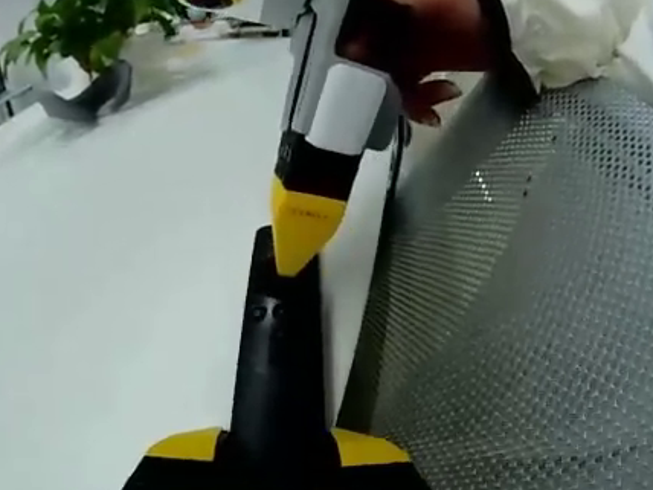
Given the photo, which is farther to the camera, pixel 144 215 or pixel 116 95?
pixel 116 95

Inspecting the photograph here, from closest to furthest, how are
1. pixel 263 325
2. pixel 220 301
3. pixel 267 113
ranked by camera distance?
pixel 263 325 → pixel 220 301 → pixel 267 113

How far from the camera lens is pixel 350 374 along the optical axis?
5.65 inches

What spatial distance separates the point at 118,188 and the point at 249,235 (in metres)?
0.149

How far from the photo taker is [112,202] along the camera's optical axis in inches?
9.01

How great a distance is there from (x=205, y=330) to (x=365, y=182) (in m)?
0.177

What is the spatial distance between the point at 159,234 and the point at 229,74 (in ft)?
1.692

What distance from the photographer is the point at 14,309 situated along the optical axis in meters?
0.138

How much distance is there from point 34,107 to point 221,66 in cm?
63.2

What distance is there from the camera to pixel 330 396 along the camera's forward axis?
0.430 ft

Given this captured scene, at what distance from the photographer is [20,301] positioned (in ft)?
0.470

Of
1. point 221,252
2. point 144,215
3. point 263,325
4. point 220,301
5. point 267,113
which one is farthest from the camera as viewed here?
point 267,113

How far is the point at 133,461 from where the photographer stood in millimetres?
95

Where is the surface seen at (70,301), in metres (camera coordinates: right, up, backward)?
(-0.156, -0.033, -0.151)

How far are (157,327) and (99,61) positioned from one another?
540 mm

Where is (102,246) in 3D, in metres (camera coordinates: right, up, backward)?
(-0.157, 0.002, -0.188)

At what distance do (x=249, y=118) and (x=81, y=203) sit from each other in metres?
0.221

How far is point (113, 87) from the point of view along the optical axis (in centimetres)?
41.8

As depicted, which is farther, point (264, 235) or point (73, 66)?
point (73, 66)

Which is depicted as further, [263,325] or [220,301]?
[220,301]

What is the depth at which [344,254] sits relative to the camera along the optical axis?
200mm

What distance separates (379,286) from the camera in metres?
0.193

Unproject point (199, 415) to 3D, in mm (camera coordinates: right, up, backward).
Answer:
(-53, -74, -117)
